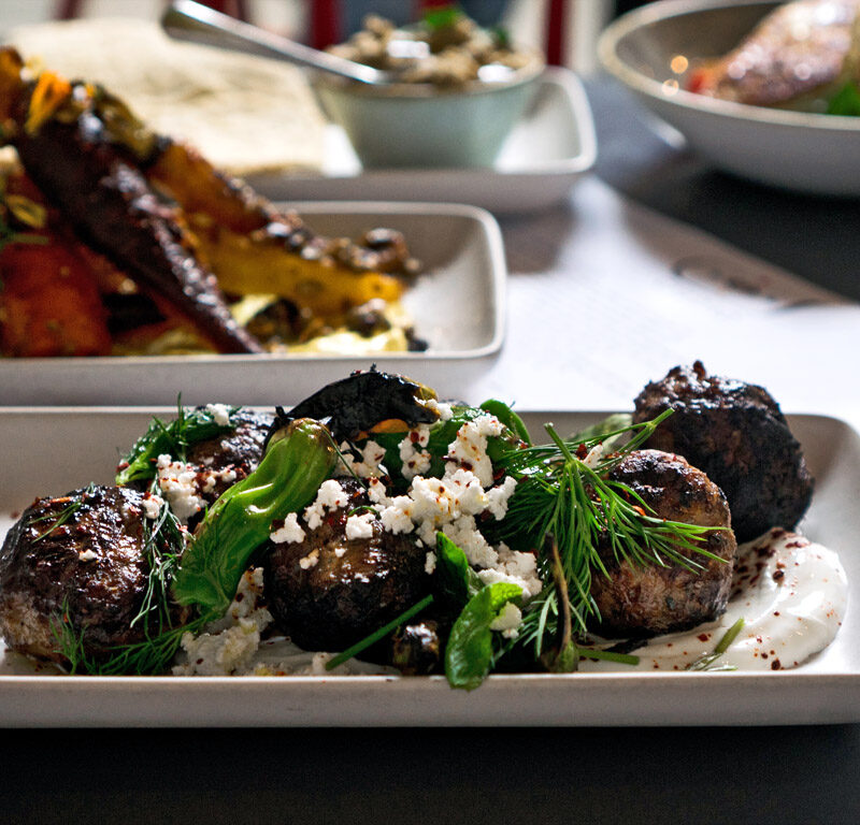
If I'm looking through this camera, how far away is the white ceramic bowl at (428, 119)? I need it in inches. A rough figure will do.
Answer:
28in from the camera.
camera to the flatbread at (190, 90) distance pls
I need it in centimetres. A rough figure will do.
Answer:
Around 79cm.
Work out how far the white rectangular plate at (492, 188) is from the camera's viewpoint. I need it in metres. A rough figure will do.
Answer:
0.70m or so.
